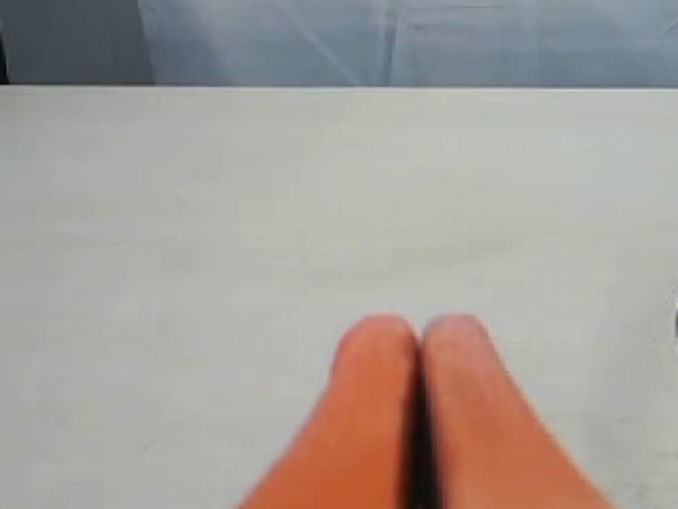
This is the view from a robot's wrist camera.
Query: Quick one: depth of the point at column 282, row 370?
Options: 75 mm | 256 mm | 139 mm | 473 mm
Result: 473 mm
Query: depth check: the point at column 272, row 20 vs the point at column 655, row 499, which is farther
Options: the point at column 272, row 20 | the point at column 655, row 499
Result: the point at column 272, row 20
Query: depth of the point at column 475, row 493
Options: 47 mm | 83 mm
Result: 83 mm
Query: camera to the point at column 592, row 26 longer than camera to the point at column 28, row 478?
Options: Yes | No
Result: Yes
